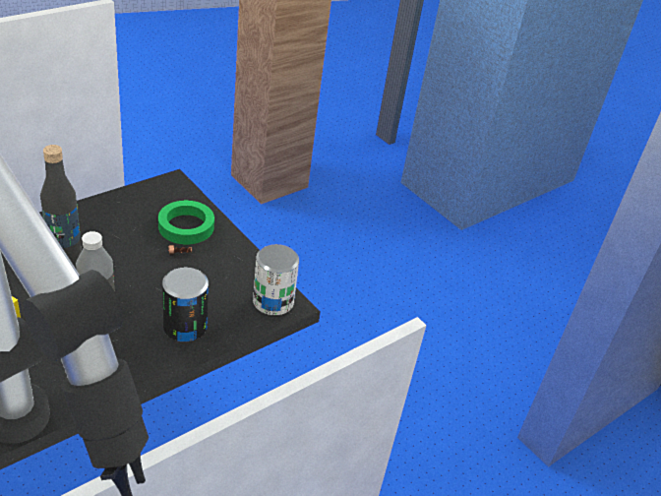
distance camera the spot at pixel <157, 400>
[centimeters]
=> 228 centimetres
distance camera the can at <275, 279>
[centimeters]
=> 136 centimetres
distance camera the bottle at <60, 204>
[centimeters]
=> 137 centimetres
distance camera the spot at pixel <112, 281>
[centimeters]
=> 131 centimetres
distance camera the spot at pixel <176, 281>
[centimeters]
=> 130 centimetres
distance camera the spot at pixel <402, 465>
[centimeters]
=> 221 centimetres
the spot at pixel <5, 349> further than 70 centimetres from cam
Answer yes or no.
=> yes
